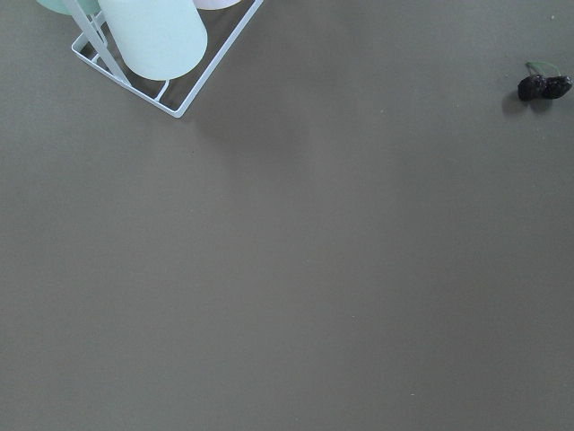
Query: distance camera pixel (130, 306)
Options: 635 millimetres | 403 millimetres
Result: 403 millimetres
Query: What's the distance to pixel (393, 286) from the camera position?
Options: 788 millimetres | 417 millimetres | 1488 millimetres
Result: 417 millimetres
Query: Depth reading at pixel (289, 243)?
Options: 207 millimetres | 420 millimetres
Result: 420 millimetres
